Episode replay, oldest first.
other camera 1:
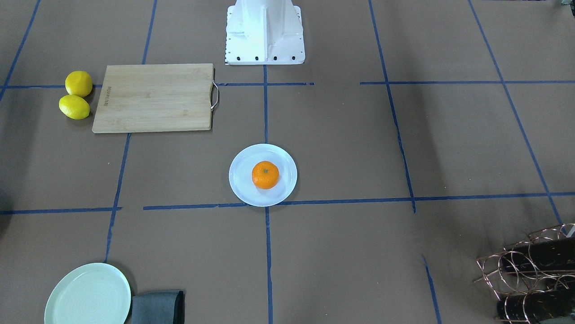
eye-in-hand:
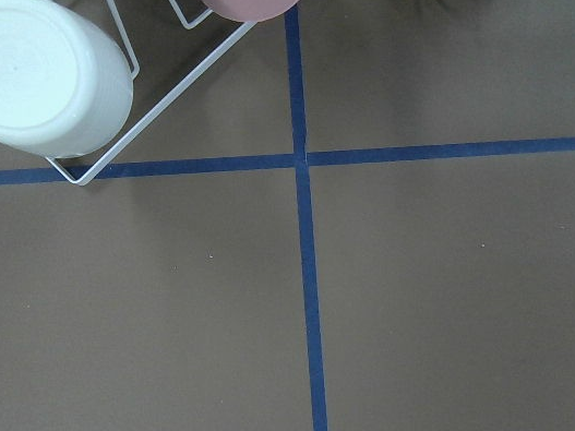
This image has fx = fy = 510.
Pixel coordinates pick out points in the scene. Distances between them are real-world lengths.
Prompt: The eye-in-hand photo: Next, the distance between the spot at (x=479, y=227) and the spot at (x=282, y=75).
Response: 7.0 inches

